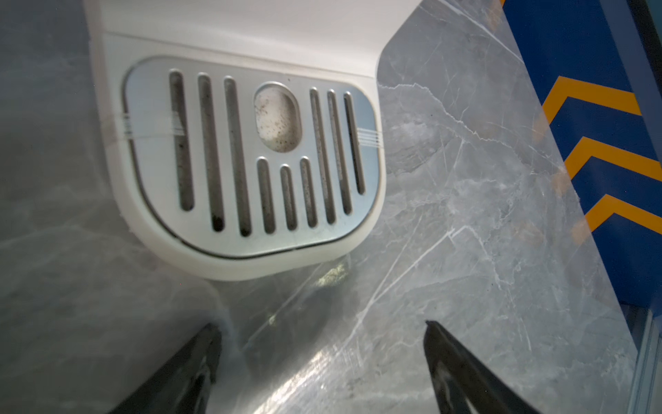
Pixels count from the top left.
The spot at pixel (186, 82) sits 8.5 centimeters from the camera.
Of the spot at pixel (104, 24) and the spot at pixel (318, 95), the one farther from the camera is the spot at pixel (318, 95).
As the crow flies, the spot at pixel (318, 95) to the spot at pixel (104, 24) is 7.6 centimeters.
